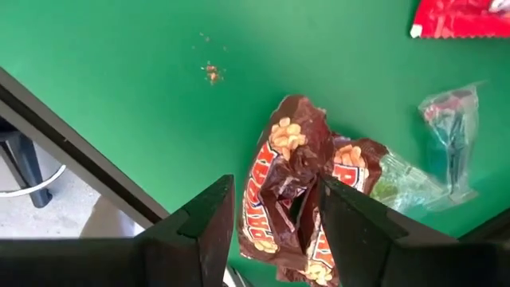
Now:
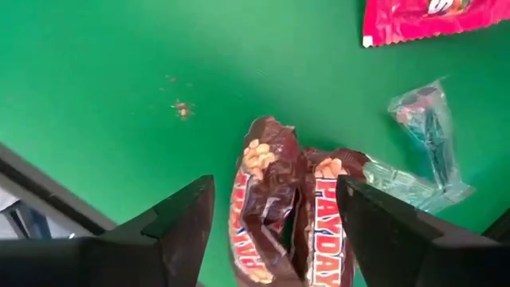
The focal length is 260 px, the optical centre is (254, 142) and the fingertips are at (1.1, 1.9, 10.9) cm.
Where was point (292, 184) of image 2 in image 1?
[315, 168]
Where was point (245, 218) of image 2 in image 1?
[262, 192]
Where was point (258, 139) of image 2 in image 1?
[290, 119]
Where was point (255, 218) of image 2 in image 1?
[271, 193]
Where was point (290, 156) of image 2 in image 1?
[319, 141]
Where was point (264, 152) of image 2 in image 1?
[295, 133]
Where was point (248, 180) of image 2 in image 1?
[274, 158]
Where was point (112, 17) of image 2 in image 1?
out of view
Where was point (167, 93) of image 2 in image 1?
[199, 53]
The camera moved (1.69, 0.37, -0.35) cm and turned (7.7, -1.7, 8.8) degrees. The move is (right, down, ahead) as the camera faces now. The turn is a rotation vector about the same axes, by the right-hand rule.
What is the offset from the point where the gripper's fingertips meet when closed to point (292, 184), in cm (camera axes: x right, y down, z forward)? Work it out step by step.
Same point in image 1: (315, 168)
Lens distortion: small
With the camera's turn undone = (315, 168) rotated by (-7.7, 1.7, -8.8) degrees = (331, 194)
Shift in x = 331 - 292 = 39 px
Pixels from centre = 331 - 254 = 77 px
Depth = (focal length * move right - pixels from centre * move ahead) / shift = (260 * 1.69 - 77 * (-0.35)) / 39 = (439.4 - (-26.95)) / 39 = 466.35 / 39 = 12.0 cm
Right of the camera = (x - centre x) * depth / focal length = (292 - 254) * 12.0 / 260 = 1.8 cm
Down from the camera = (y - centre y) * depth / focal length = (184 - 142) * 12.0 / 260 = 1.9 cm
From the fingertips = (right, down, depth) - fingertips = (1.8, 1.9, 12.0) - (1.1, 1.9, 10.9) = (0.7, 0.0, 1.1) cm
Would closing now pinch that exact spot? maybe
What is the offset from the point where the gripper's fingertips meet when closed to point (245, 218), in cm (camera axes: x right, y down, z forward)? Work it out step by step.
Same point in image 1: (262, 192)
Lens distortion: small
With the camera's turn undone = (262, 192) rotated by (-7.7, 1.7, -8.8) degrees = (281, 227)
Shift in x = 281 - 245 = 36 px
Pixels from centre = 281 - 254 = 27 px
Depth = (focal length * move right - pixels from centre * move ahead) / shift = (260 * 1.69 - 27 * (-0.35)) / 36 = (439.4 - (-9.45)) / 36 = 448.85 / 36 = 12.5 cm
Right of the camera = (x - centre x) * depth / focal length = (245 - 254) * 12.5 / 260 = -0.4 cm
Down from the camera = (y - centre y) * depth / focal length = (218 - 142) * 12.5 / 260 = 3.7 cm
From the fingertips = (right, down, depth) - fingertips = (-0.4, 3.7, 12.5) - (1.1, 1.9, 10.9) = (-1.5, 1.8, 1.6) cm
Would closing now pinch that exact spot? no
